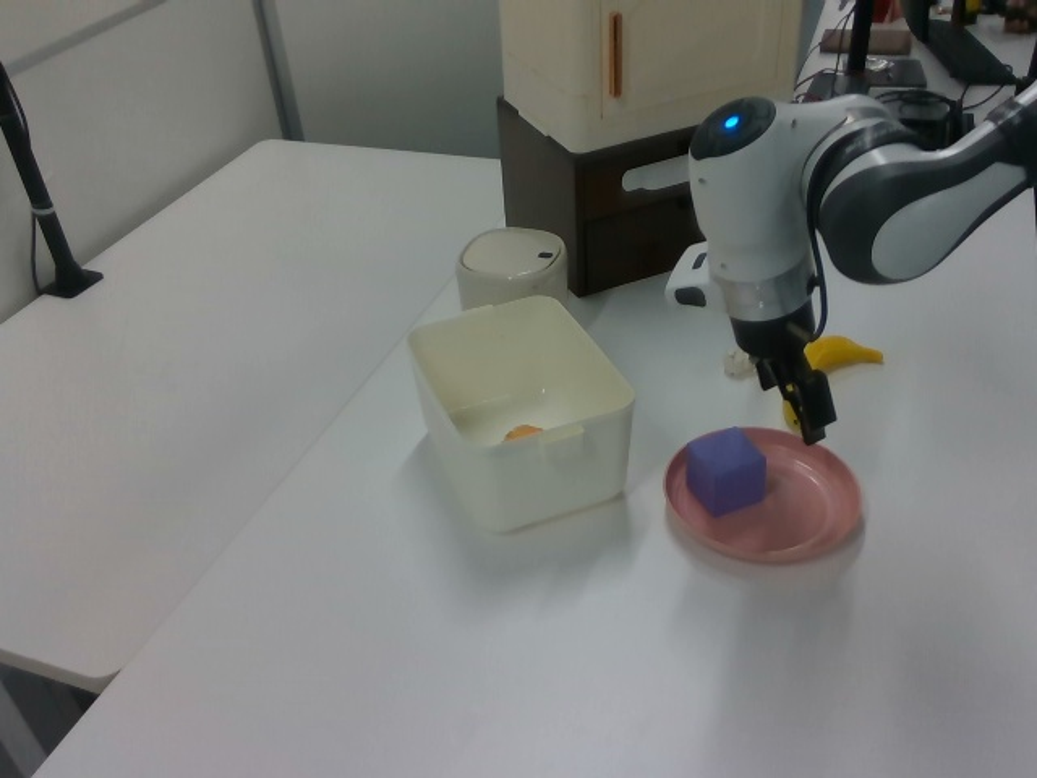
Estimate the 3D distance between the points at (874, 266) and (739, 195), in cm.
11.7
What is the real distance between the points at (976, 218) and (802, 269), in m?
0.151
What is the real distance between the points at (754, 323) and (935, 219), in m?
0.207
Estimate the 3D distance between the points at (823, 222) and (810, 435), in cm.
26.3
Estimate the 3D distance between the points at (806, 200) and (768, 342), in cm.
14.7
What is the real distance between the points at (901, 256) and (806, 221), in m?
0.123
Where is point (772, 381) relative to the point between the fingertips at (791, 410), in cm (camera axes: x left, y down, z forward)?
1.3, -3.0, 2.9
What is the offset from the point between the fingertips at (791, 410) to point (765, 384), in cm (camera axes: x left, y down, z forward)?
1.9, -2.7, 2.9
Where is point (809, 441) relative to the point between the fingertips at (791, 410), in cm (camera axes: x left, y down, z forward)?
-0.6, 2.9, -4.1
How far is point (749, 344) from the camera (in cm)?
90.8
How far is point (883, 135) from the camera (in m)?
0.756
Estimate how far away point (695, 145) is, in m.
0.789
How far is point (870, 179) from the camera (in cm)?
72.4
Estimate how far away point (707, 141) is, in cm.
77.9
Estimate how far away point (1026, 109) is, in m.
0.697
